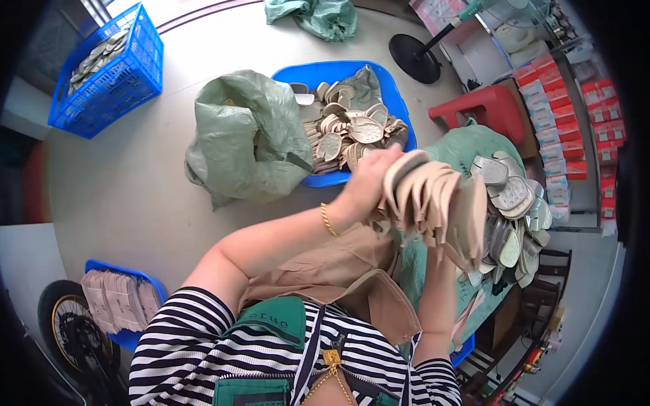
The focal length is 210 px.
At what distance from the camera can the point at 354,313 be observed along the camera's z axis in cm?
38.6

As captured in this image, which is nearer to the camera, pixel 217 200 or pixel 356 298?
pixel 356 298

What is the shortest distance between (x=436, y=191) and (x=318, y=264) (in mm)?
316

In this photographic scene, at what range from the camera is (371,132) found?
0.766 metres

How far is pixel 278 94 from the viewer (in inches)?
23.01

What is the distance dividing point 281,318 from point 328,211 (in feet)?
0.453

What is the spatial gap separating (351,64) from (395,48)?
0.515 meters

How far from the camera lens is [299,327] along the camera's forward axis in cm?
19.8

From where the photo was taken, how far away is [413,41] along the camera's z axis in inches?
39.15

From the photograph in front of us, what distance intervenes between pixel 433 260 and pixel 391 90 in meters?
0.810

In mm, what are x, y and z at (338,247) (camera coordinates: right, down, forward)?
(30, 100, 461)

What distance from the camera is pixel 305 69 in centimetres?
77.4

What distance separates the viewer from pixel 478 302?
480mm

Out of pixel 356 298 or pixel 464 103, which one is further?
pixel 464 103

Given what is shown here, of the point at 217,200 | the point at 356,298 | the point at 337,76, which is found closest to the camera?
the point at 356,298

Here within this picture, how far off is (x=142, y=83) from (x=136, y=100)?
138 millimetres

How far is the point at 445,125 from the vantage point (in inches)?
40.59

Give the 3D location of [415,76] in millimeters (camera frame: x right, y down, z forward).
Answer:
(574, -770, 1027)

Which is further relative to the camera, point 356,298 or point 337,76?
point 337,76

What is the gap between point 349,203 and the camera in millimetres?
248

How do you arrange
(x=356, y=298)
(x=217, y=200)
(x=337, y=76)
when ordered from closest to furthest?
(x=356, y=298) < (x=217, y=200) < (x=337, y=76)

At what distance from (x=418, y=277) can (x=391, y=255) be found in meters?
0.091

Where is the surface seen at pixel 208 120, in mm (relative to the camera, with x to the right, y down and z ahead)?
(-210, -149, 315)
